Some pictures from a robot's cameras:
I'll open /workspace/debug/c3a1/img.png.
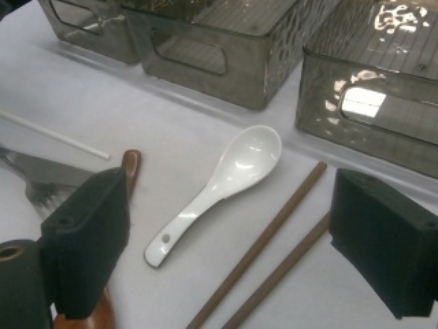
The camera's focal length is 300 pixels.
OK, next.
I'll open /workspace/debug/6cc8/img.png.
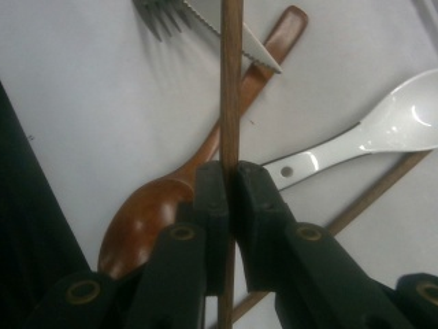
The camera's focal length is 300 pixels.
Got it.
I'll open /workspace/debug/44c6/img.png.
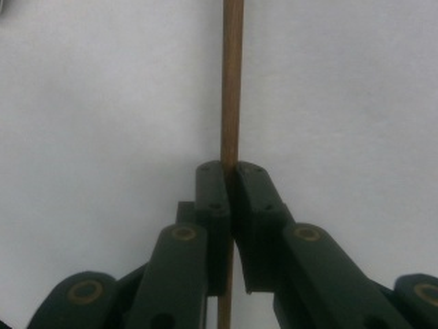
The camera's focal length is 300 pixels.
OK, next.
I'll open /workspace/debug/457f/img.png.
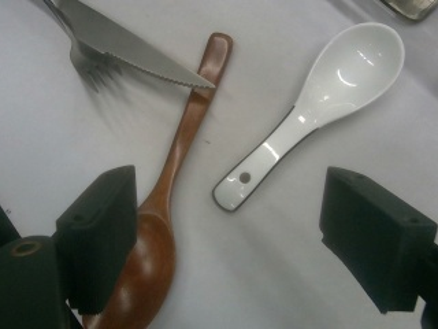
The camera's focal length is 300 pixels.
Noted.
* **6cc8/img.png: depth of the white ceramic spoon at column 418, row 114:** 178 millimeters
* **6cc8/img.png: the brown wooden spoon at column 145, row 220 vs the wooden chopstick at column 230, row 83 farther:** The brown wooden spoon
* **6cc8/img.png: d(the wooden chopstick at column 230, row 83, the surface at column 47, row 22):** 135 millimeters
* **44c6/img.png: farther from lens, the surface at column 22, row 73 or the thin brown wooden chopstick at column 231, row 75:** The surface at column 22, row 73
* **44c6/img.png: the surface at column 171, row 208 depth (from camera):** 121 millimeters
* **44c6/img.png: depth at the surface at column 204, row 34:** 110 millimeters
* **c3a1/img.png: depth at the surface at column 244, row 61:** 242 millimeters
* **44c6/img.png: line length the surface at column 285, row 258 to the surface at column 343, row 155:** 74 millimeters
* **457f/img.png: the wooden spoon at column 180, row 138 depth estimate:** 167 millimeters
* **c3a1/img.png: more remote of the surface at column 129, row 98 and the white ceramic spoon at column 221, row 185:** The surface at column 129, row 98
